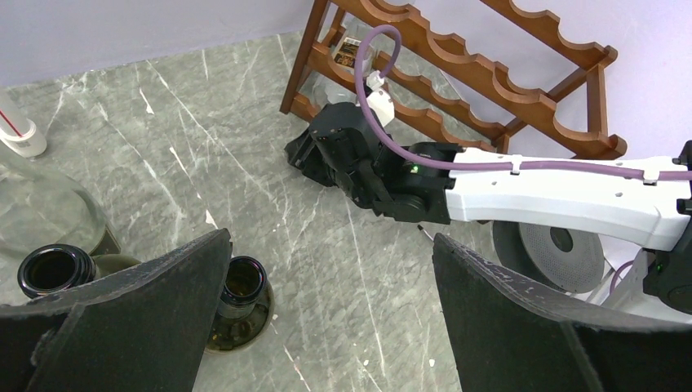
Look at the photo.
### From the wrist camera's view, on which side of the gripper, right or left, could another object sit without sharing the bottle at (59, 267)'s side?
right

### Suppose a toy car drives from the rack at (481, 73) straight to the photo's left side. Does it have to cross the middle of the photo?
yes

